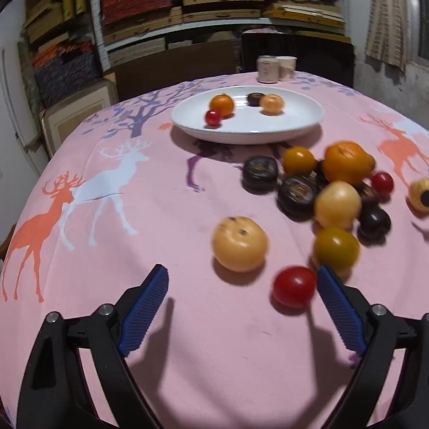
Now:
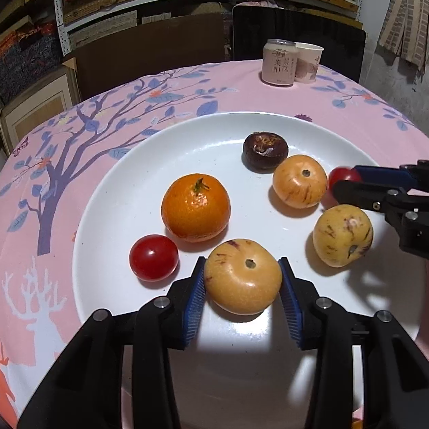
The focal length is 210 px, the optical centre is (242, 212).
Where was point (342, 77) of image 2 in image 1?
[315, 76]
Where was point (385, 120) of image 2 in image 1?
[337, 93]
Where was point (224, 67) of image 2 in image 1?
[235, 76]
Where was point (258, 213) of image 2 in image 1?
[247, 113]
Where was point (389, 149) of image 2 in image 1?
[331, 102]
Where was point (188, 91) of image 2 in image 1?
[214, 87]
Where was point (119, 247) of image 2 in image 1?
[188, 120]
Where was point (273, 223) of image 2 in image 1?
[253, 115]
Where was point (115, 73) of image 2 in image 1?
[148, 88]
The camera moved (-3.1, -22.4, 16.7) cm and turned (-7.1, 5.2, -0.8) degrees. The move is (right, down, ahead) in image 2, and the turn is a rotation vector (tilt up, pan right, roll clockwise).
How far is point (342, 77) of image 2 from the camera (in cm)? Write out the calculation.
In image 1: (315, 76)
Lens distortion: too large to triangulate
Depth by eye: about 40.4 cm
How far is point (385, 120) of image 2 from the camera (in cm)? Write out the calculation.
In image 1: (337, 93)
Lens distortion: too large to triangulate
Depth by eye: about 28.7 cm
